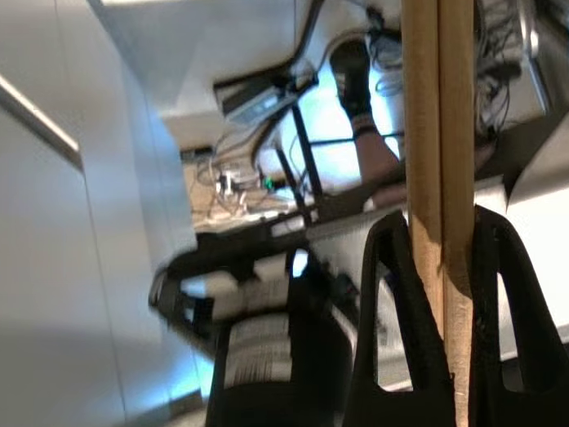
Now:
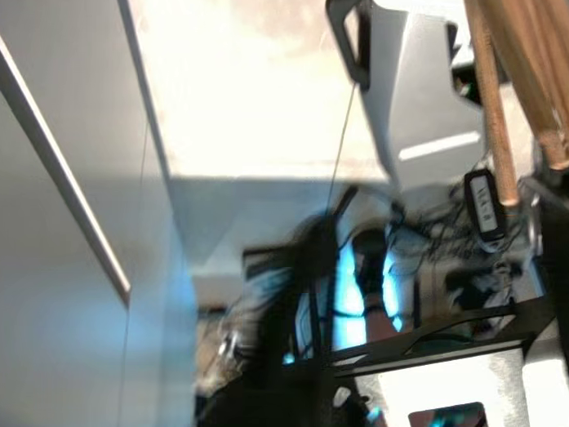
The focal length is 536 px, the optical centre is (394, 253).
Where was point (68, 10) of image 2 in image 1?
out of view
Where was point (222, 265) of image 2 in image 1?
[195, 102]
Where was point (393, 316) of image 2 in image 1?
[386, 136]
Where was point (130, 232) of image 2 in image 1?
[61, 81]
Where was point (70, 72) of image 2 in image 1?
out of view
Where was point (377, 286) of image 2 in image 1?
[364, 106]
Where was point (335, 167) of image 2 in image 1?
out of view
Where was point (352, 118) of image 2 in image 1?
out of view
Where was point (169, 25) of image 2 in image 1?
out of view
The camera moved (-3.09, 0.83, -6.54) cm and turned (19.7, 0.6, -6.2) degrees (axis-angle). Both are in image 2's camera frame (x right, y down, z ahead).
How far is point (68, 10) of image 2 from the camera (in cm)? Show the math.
Same point in image 1: out of view, so can't triangulate
Depth ≈ 54.7 cm
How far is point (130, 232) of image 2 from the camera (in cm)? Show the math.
Same point in image 1: (61, 81)
Lens distortion: small
Corrected for the turn = (61, 81) rotated by (-19.7, -0.6, 6.2) degrees = (83, 237)
Parallax in x = 83 − 130 = -47 px
Pixels from centre = 83 − 394 = -311 px
Depth = (focal length × move right − pixels from centre × move ahead) / parallax = (536 × (-3.09) − (-311) × (-6.54)) / (-47) = (-1656.24 − 2033.94) / (-47) = -3690.18 / (-47) = 78.5 cm
